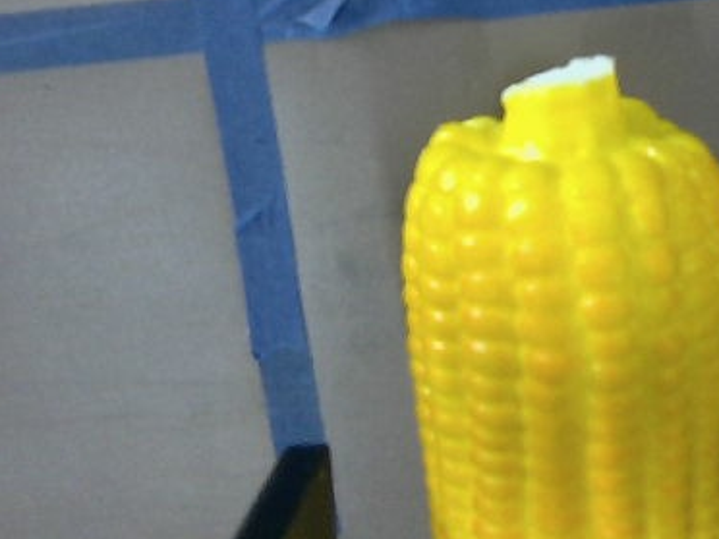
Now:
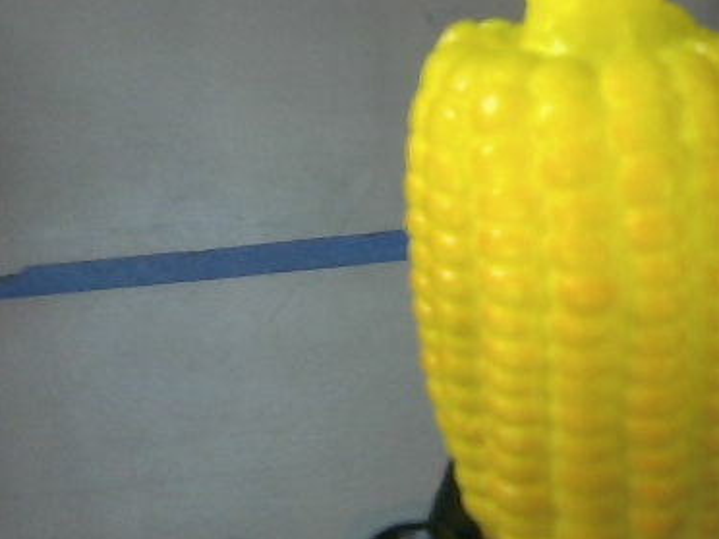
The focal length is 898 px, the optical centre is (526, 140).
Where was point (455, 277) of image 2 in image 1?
moved
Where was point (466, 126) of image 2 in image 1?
moved
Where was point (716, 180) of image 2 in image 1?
moved
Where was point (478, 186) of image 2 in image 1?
moved
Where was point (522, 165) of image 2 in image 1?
moved
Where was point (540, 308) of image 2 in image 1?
moved
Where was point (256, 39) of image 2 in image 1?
out of view
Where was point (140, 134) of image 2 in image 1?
out of view
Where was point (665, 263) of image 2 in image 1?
moved
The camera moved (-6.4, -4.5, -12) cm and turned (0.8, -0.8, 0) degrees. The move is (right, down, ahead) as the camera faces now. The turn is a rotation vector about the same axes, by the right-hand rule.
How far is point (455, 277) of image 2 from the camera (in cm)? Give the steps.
Same point in image 1: it moved, so can't triangulate
Estimated depth ≈ 11.1 cm
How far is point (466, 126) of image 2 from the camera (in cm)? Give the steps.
Same point in image 1: it moved, so can't triangulate
Estimated depth ≈ 10.7 cm
